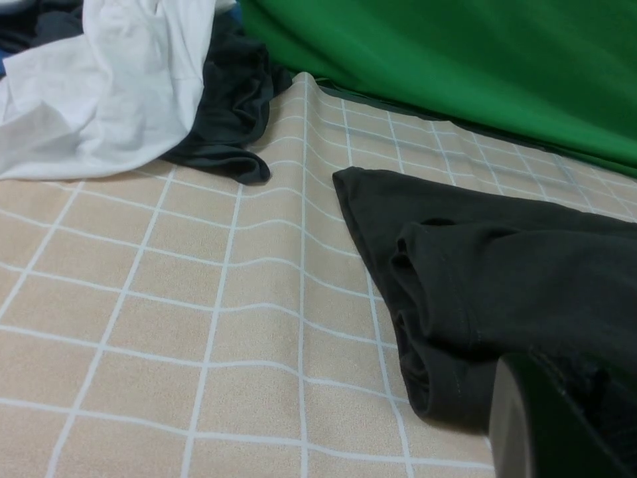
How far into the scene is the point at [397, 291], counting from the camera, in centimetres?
roughly 35.2 cm
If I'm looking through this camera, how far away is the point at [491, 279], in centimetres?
roughly 36.0 cm
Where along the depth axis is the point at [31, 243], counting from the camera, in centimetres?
roughly 31.4 cm
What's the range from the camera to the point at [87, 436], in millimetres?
roughly 232 mm
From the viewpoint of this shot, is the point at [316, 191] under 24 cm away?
no
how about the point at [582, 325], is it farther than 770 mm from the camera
no
